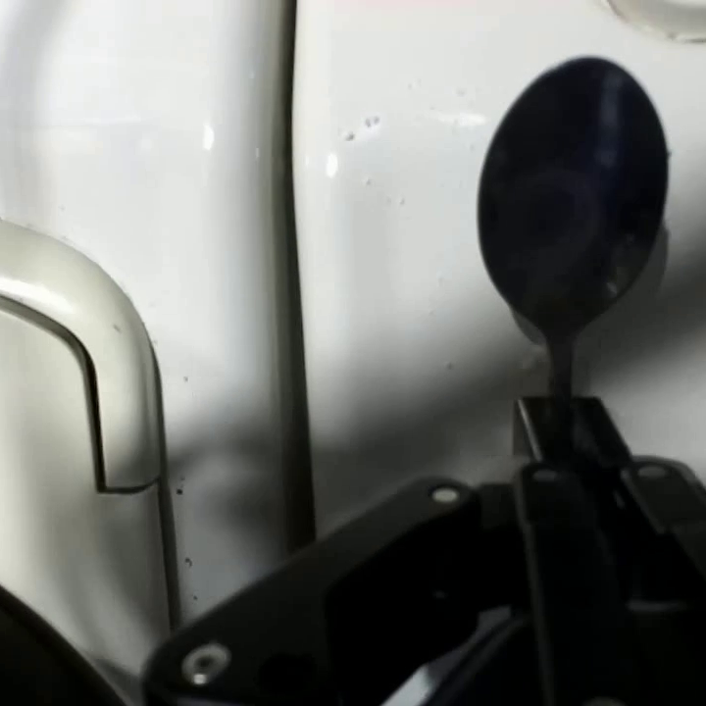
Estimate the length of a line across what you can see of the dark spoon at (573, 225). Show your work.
True size ≈ 4.0 cm
Edge pixels: (481, 174), (644, 265)
Size in the image = √((644 − 481)² + (265 − 174)²) = 187 px
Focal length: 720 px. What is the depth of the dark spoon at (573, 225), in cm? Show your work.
Distance from the camera = focal length × true size ÷ size in the image = 720 × 4.0 ÷ 187 = 15.4 cm
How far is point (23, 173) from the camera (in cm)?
17.4
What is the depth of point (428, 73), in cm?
17.8
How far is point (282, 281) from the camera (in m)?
0.182
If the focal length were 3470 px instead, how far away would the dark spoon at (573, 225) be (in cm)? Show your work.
Distance from the camera = focal length × true size ÷ size in the image = 3470 × 4.0 ÷ 187 = 74.2 cm
